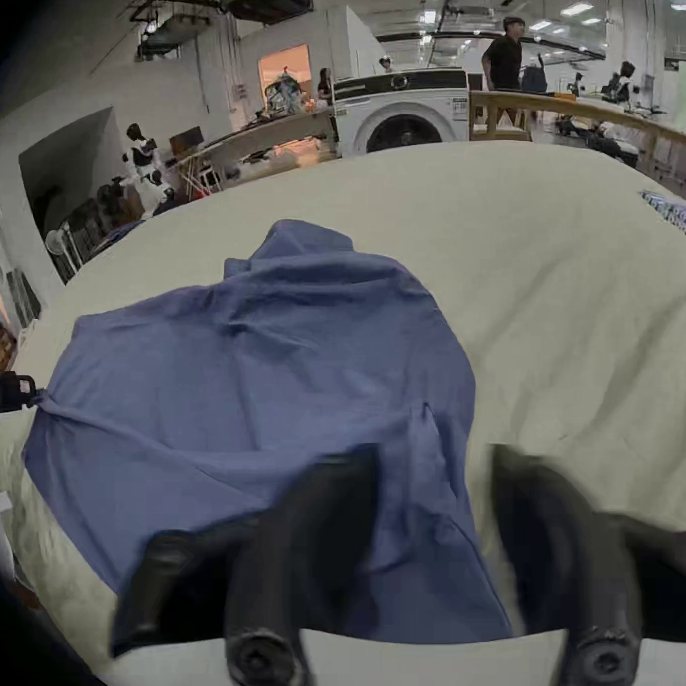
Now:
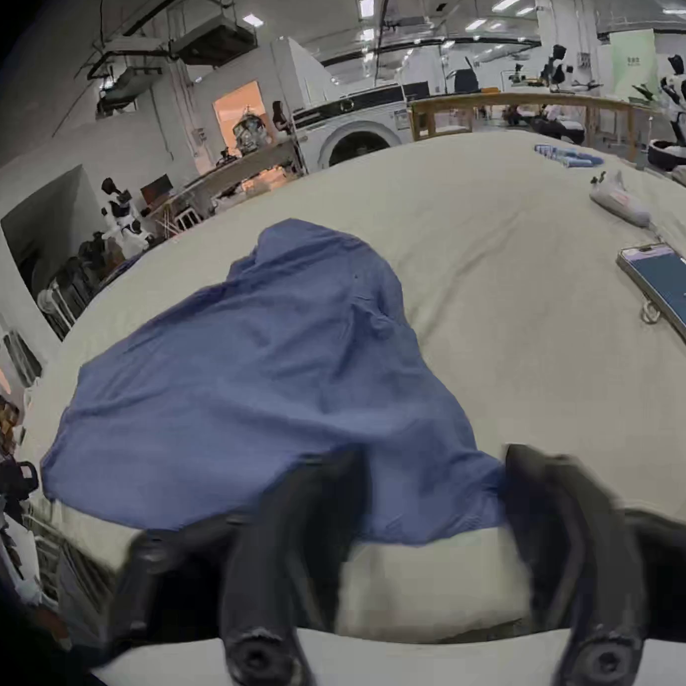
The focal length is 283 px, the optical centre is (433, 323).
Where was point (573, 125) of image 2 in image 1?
[628, 148]
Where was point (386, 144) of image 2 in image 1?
[437, 136]
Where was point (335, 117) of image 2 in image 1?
[382, 93]
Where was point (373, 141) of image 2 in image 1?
[422, 129]
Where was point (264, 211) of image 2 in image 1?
[265, 208]
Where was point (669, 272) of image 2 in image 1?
out of view
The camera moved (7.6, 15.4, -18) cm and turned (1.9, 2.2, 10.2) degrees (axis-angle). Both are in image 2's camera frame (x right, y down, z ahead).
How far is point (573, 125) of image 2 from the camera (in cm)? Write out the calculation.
Same point in image 1: (628, 148)
Lens distortion: too large to triangulate
Depth ≈ 310.4 cm
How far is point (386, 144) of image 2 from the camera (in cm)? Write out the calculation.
Same point in image 1: (437, 136)
Lens distortion: too large to triangulate
Depth ≈ 132.3 cm
